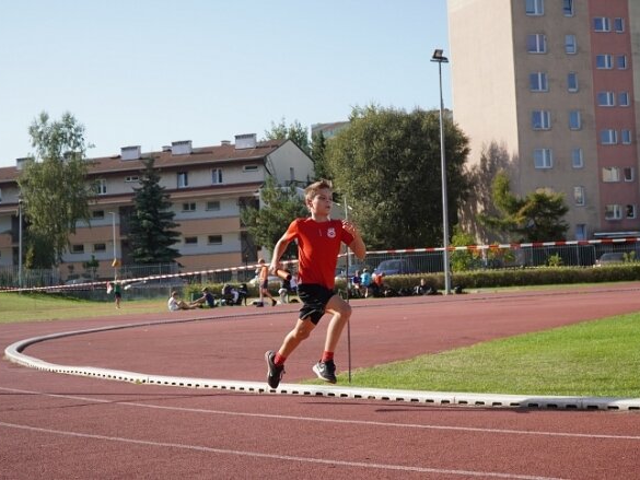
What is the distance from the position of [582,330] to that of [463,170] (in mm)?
56936

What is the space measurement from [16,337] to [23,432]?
1809 centimetres

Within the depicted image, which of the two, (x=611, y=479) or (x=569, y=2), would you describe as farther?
(x=569, y=2)

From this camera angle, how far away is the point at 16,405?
1093 cm

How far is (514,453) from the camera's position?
277 inches

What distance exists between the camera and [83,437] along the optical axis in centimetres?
845

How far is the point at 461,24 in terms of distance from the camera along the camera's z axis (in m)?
71.3

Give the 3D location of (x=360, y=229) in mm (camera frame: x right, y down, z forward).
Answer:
(2942, -795, 71675)

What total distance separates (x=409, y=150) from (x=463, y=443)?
63542mm

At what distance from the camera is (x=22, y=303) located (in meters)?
55.7

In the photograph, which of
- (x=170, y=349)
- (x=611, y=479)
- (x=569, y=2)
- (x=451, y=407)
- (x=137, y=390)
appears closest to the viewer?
(x=611, y=479)

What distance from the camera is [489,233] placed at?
6937cm

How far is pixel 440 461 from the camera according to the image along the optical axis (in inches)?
271

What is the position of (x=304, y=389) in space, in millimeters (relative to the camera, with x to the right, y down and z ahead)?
(-174, 1702, 11186)

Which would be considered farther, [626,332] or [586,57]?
[586,57]

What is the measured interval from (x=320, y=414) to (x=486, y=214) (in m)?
60.5

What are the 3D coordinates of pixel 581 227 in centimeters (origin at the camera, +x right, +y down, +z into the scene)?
(1788, -82, 6764)

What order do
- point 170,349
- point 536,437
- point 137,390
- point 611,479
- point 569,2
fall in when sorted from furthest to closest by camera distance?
point 569,2 → point 170,349 → point 137,390 → point 536,437 → point 611,479

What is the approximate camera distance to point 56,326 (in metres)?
31.2

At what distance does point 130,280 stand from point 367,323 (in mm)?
31562

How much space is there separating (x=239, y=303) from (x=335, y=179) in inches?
1335

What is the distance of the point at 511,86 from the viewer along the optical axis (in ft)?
218

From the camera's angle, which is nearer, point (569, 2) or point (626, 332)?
point (626, 332)
